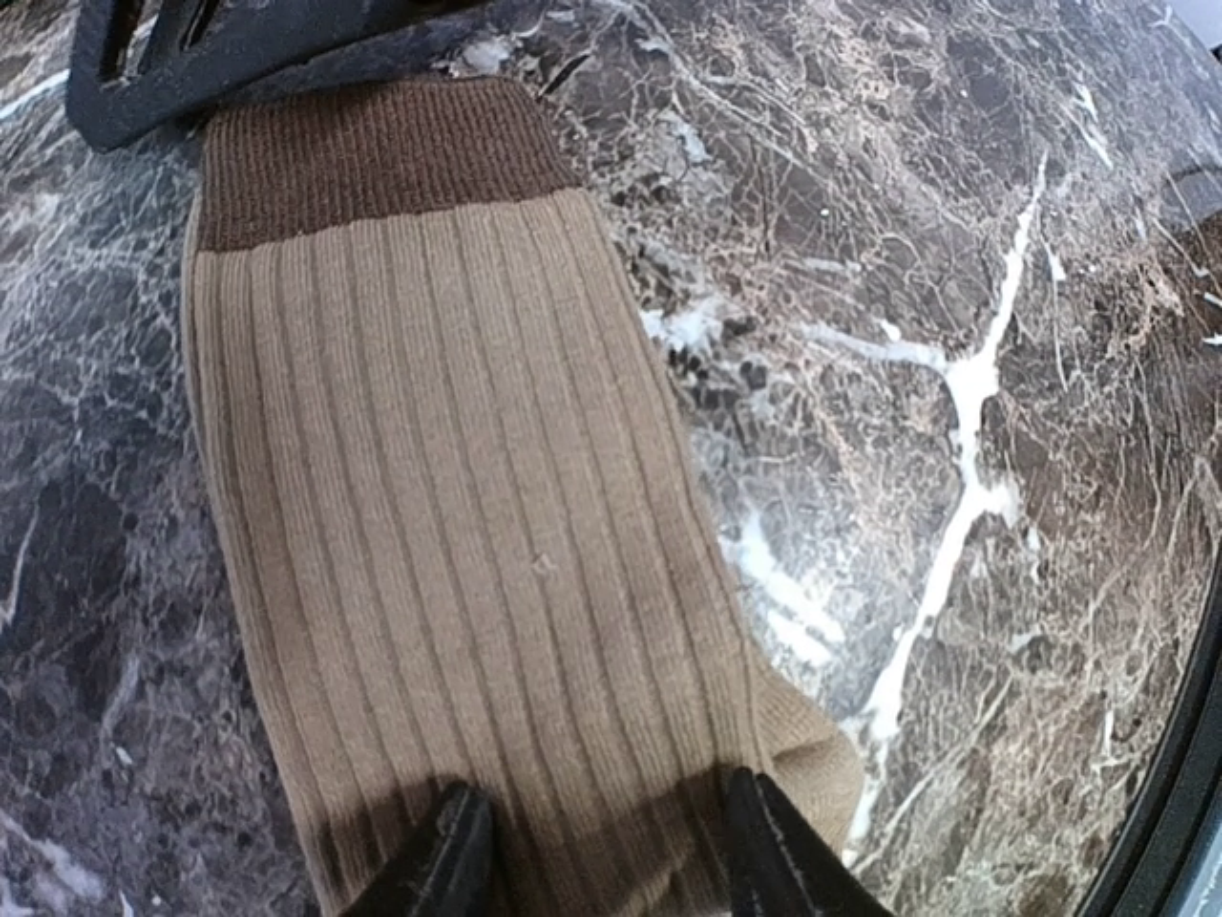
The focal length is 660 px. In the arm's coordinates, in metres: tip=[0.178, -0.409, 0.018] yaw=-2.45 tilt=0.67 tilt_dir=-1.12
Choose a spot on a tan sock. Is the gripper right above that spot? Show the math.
Tan sock: pixel (482, 583)
Going straight down, the gripper lands at: (606, 800)
Error right in the image: about -0.020 m
Error up in the image: about 0.036 m
Image right, in the arm's axes = (cos(yaw), sin(yaw)) = (cos(-2.45), sin(-2.45)) = (-0.770, -0.638)
Image up, in the arm's axes = (-sin(yaw), cos(yaw)) = (0.638, -0.770)
Move = error right * image right + error up * image up = -0.020 * (-0.770, -0.638) + 0.036 * (0.638, -0.770) = (0.038, -0.015) m
Target = tip + move = (0.178, -0.409) + (0.038, -0.015) = (0.216, -0.424) m
Distance to move = sqrt(0.038^2 + (-0.015)^2) = 0.041 m
Lined up (within 0.02 m)? 0.041 >= 0.02, so no
